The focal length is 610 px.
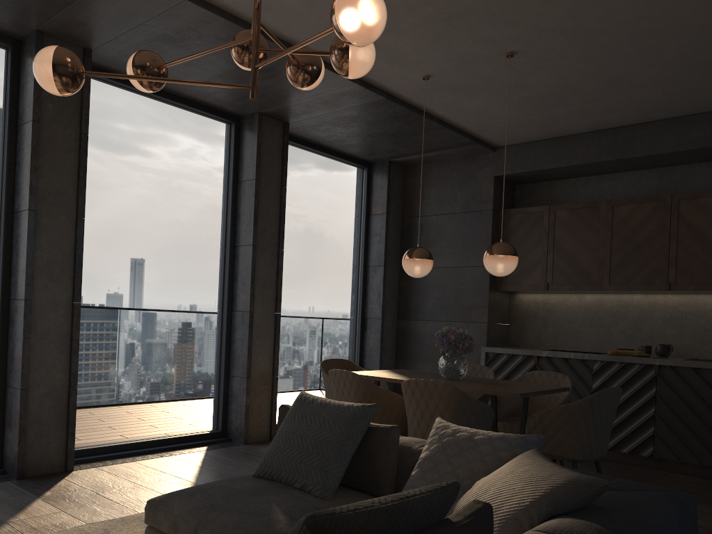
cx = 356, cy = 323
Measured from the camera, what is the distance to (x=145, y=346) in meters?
5.10

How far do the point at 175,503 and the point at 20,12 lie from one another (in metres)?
3.28

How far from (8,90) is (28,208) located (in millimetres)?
871

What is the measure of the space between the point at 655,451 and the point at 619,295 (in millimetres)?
1591

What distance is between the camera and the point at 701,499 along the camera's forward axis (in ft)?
14.4

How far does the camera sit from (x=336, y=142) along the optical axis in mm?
6395

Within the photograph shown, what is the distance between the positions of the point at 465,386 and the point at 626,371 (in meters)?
2.25

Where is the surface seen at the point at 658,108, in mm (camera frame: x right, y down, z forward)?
(2542, -1801, 5155)

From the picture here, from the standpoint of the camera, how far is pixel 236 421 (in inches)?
221

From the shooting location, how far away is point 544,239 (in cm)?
623

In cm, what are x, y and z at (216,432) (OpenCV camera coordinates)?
(-128, 100, 563)

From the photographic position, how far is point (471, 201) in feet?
21.8

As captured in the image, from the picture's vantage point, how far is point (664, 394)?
5.26 m

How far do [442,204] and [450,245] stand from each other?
1.58 feet

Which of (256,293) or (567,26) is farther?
(256,293)

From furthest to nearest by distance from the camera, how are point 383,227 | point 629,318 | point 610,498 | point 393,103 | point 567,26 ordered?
point 383,227
point 629,318
point 393,103
point 567,26
point 610,498

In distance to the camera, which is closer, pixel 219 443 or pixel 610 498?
pixel 610 498

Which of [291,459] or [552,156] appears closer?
[291,459]

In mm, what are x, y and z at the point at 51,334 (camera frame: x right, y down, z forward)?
(-2114, 75, 4267)

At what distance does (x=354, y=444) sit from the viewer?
9.15 ft

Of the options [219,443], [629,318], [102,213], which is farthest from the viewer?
[629,318]

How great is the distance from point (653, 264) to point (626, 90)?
62.8 inches

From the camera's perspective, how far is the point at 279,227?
581cm
